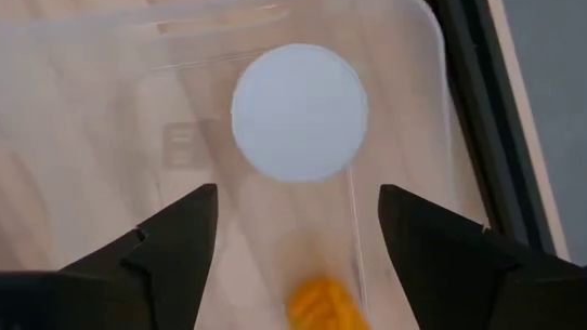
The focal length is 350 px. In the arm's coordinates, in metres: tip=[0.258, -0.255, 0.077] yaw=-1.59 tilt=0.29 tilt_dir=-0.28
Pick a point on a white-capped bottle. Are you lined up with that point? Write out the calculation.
White-capped bottle: pixel (298, 111)
Where the gripper would land: (297, 188)
Offset right in the picture ≈ -0.001 m
Offset up in the picture ≈ 0.027 m
Picture right, in the arm's axes = (cos(yaw), sin(yaw)) = (cos(-1.59), sin(-1.59)) = (-0.019, -1.000)
Picture up, in the arm's axes = (-sin(yaw), cos(yaw)) = (1.000, -0.019)
Move = offset right · picture right + offset up · picture up = -0.001 · (-0.019, -1.000) + 0.027 · (1.000, -0.019) = (0.027, 0.000) m
Target = tip + move = (0.258, -0.255) + (0.027, 0.000) = (0.285, -0.255) m
Length of the move = √(0.027² + 0.000²) = 0.027 m
Lined up (within 0.02 m)? 0.027 ≥ 0.02, so no
